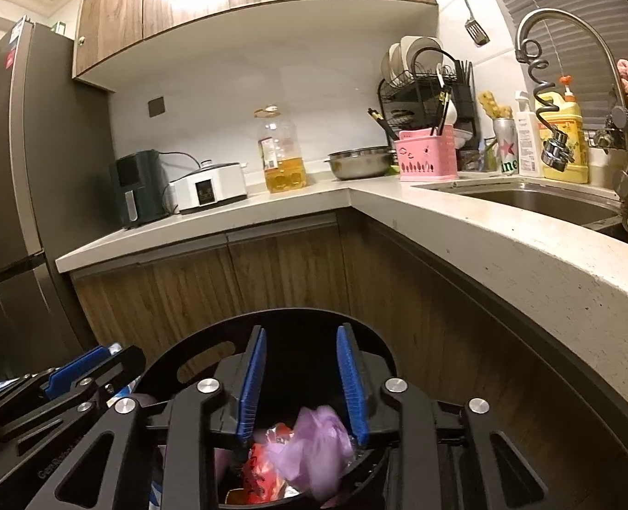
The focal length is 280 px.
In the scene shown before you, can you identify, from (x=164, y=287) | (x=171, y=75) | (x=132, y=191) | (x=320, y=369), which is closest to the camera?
(x=320, y=369)

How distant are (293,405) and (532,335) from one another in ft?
0.923

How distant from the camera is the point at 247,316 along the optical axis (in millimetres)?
304

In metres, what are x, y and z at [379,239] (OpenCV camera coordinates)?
(0.145, -0.035, 0.608)

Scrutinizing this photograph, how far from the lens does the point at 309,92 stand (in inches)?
44.68

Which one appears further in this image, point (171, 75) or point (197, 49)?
point (171, 75)

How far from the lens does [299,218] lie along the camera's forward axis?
73.0 centimetres

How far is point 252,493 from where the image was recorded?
0.588ft

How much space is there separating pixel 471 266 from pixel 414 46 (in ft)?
3.113

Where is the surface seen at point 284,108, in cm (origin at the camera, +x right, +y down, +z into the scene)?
(-12.8, -66.7, 114.5)

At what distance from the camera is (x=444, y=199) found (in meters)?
0.340

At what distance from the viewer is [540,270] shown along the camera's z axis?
0.427 ft

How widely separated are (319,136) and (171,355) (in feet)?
3.795

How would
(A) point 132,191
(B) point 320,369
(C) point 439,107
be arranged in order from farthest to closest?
(A) point 132,191
(C) point 439,107
(B) point 320,369

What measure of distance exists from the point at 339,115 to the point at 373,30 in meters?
0.522

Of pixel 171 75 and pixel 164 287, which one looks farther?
pixel 171 75

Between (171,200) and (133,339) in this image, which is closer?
(133,339)

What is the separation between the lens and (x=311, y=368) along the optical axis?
30.8 cm

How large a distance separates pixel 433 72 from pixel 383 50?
45.9cm

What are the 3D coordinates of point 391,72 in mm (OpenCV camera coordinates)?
(316, -733, 921)

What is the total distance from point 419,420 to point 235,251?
0.717 m

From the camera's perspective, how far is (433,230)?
0.924 feet

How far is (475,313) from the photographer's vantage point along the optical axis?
0.263m
